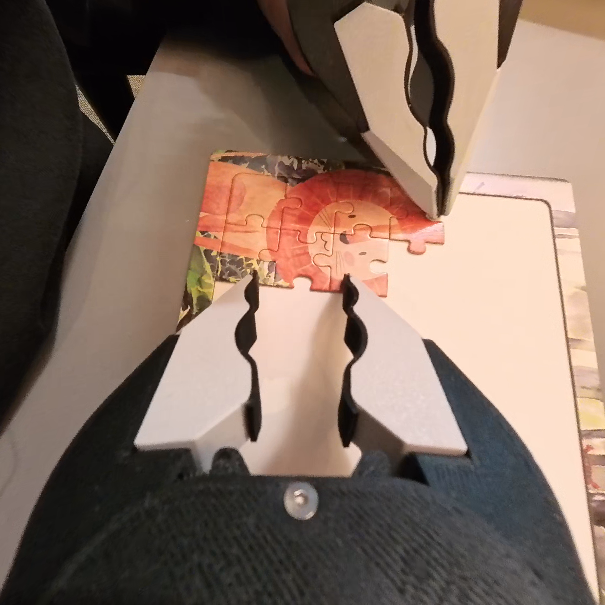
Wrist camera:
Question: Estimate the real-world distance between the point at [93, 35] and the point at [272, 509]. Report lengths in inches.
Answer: Around 12.5 inches

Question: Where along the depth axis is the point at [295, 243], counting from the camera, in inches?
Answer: Around 6.4 inches

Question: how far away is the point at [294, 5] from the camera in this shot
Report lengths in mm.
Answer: Around 108 millimetres

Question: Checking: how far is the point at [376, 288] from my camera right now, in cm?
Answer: Around 15.6 centimetres

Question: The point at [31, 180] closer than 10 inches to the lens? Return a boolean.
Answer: True

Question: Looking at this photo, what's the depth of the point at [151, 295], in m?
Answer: Around 0.156 metres

